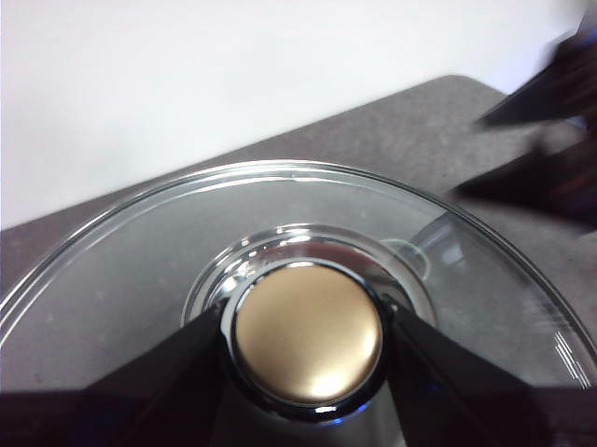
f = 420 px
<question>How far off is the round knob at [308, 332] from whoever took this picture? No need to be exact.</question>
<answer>Approximately 10cm</answer>
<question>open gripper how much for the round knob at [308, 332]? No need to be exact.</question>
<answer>Approximately 4cm</answer>
